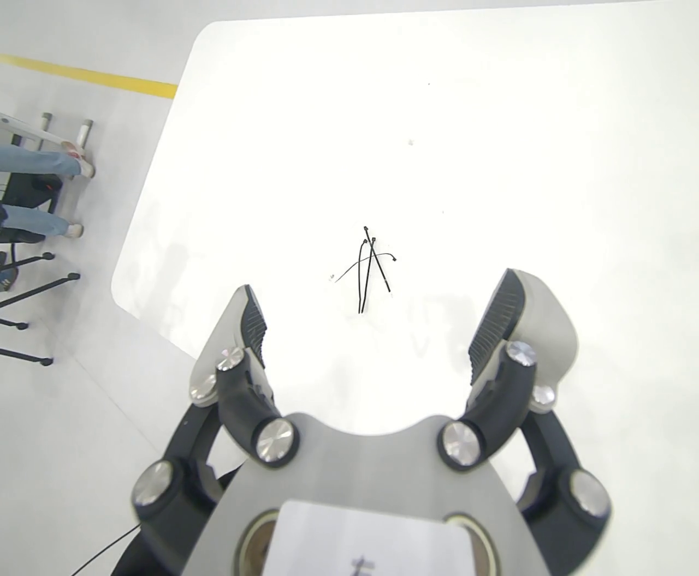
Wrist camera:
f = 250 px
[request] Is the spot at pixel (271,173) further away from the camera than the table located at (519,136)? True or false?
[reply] True.
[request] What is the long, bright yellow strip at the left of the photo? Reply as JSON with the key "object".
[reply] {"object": "line marked on the floor"}
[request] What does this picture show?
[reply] A two-fingered gripper is held open over a white table with a small bunch of thin black ties on it, while someone's legs are visible off to the left.
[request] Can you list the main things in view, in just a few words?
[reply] Gripper, white table, thin black ties, yellow floor line, person's legs, chair legs
